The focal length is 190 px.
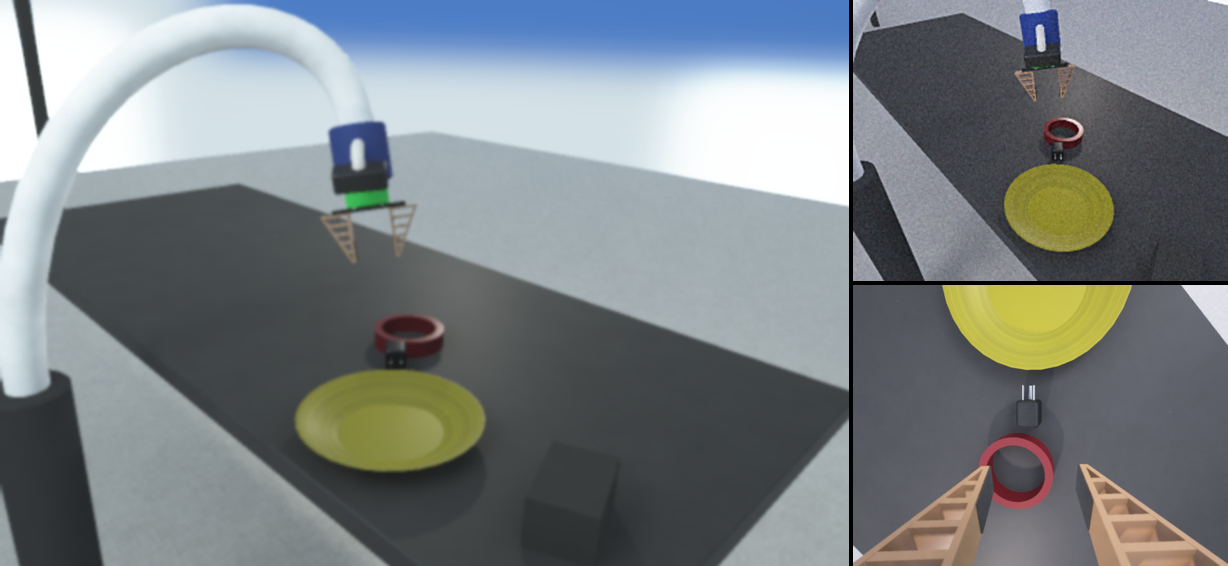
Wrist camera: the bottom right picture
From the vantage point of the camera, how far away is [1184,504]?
0.241 m

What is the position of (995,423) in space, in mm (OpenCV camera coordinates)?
(-60, -4, 253)

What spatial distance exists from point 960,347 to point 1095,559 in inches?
13.57

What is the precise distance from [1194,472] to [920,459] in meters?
0.370

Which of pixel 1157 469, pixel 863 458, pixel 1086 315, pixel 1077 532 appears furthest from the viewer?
pixel 863 458

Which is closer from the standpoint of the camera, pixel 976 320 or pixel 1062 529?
pixel 976 320

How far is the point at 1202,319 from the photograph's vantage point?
20.3cm

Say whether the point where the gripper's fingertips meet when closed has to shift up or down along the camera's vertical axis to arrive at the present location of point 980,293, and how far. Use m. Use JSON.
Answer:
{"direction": "up", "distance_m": 0.183}

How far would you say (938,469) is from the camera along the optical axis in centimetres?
27.7

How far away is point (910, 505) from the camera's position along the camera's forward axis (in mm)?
294

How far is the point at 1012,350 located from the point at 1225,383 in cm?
24.4

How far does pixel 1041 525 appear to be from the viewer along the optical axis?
0.272 metres

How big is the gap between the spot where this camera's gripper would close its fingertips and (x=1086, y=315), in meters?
0.189

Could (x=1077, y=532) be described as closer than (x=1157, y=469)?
No

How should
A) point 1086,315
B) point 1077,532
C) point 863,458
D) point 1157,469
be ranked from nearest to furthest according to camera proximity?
point 1086,315 → point 1157,469 → point 1077,532 → point 863,458

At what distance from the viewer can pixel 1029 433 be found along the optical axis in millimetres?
250

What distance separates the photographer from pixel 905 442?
27.5 centimetres

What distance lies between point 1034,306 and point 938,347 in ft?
0.435

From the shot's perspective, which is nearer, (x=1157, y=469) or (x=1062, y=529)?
(x=1157, y=469)

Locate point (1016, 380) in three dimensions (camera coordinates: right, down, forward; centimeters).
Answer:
(-3.0, -5.8, 23.9)

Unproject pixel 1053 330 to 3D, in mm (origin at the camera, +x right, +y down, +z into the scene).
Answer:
(15, -111, 220)

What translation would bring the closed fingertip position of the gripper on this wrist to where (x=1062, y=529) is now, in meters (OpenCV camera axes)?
(0.035, 0.119, 0.163)

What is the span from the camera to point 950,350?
0.243 meters

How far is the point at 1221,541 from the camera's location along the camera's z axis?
0.244m

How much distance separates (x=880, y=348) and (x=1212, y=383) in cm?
41.5

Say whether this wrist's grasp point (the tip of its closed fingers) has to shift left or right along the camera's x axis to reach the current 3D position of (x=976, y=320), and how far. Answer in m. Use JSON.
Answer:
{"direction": "left", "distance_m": 0.070}

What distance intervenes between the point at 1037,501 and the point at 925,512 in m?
0.183
